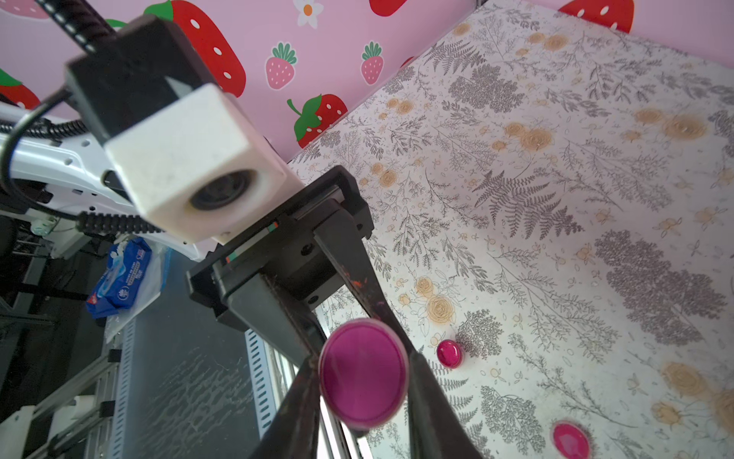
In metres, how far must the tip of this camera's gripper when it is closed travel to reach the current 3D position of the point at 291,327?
0.037

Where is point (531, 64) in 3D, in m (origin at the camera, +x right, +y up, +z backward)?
(0.334, 0.295, -0.505)

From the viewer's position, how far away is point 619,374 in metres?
0.288

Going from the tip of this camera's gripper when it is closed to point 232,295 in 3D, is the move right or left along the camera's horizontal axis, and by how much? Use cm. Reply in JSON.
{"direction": "left", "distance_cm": 5.9}

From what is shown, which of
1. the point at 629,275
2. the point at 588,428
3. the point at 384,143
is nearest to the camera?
the point at 588,428

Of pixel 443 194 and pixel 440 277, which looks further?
pixel 443 194

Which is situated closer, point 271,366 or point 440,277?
point 440,277

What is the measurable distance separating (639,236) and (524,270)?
138 mm

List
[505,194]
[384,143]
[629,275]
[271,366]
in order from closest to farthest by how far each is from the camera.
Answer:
[629,275] → [505,194] → [271,366] → [384,143]

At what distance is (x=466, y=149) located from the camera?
488mm

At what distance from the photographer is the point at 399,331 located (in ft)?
0.376

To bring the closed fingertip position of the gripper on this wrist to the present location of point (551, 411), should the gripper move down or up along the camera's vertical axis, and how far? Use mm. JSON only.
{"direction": "down", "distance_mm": 151}

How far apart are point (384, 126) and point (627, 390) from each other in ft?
1.827

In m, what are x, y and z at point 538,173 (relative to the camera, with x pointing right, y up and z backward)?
(0.285, 0.079, -0.414)

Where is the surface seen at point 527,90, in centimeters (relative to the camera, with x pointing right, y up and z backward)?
(31.3, 23.9, -48.6)

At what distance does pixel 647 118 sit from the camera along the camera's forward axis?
383mm

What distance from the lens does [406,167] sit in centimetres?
53.1

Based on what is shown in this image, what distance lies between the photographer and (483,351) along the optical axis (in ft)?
1.144

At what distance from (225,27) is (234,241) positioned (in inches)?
22.62

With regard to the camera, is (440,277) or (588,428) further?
(440,277)

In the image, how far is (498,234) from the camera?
40.2cm

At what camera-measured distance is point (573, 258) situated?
349mm

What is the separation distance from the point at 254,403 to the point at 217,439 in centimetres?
8.6

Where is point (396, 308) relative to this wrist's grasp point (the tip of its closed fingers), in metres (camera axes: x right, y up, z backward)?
(0.055, -0.075, -0.325)

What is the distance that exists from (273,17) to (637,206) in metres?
0.696

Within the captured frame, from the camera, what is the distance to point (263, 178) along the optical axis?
0.071 meters

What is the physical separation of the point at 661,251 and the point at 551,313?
0.146m
